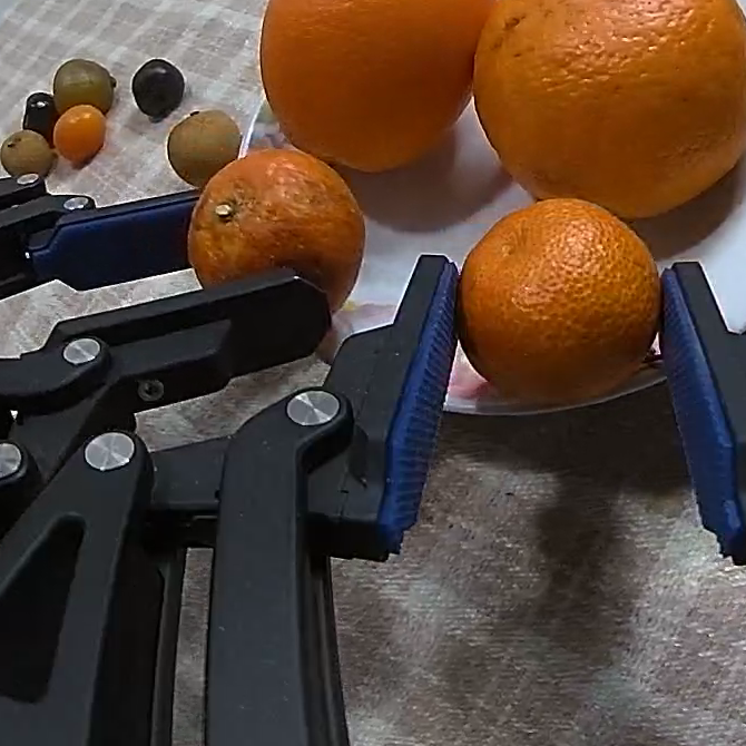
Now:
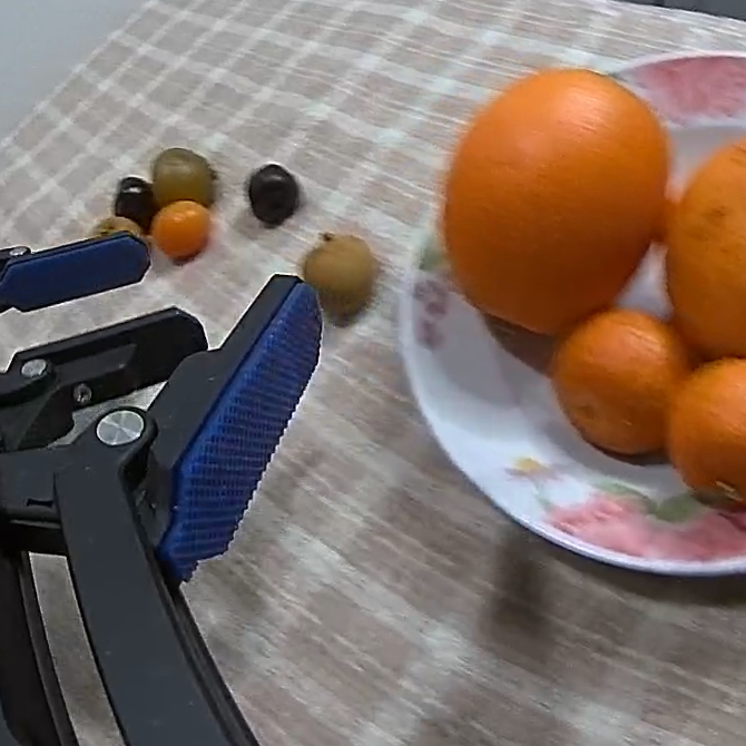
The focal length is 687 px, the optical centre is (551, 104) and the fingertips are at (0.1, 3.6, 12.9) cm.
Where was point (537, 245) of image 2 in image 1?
[351, 78]
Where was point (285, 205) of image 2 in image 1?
[169, 98]
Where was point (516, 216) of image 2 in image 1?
[323, 45]
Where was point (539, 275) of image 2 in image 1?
[356, 110]
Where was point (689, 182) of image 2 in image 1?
out of view
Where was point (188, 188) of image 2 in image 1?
[87, 95]
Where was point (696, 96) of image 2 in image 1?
out of view
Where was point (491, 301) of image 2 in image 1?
[310, 140]
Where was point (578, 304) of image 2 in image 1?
[400, 138]
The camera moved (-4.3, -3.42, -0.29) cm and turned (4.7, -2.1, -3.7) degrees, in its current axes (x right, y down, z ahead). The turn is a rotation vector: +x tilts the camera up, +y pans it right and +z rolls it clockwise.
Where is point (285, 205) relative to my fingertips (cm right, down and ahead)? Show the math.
Same point in image 1: (169, 98)
Lens distortion: too large to triangulate
Depth by eye ~ 27.4 cm
Right of the camera ~ -11.3 cm
Down from the camera ~ 4.3 cm
From the fingertips = (right, down, depth) - fingertips = (-11.3, 4.3, 27.4) - (0.1, 3.6, 12.9) = (-11.4, 0.7, 14.5) cm
Between the fingers? no
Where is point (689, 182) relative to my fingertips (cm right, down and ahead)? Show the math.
Same point in image 1: out of view, so can't triangulate
Depth by eye ~ 18.2 cm
Right of the camera = (x - centre x) * depth / focal length = (689 - 551) * 18.2 / 687 = 3.7 cm
Down from the camera = (y - centre y) * depth / focal length = (182 - 104) * 18.2 / 687 = 2.1 cm
From the fingertips = (right, down, depth) - fingertips = (3.7, 2.1, 18.2) - (0.1, 3.6, 12.9) = (3.6, -1.5, 5.3) cm
Between the fingers? no
